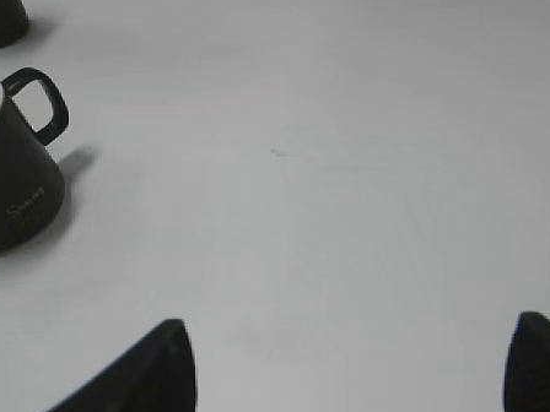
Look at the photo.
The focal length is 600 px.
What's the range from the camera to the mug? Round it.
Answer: 36 cm
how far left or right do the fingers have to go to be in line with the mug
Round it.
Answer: 21 cm left
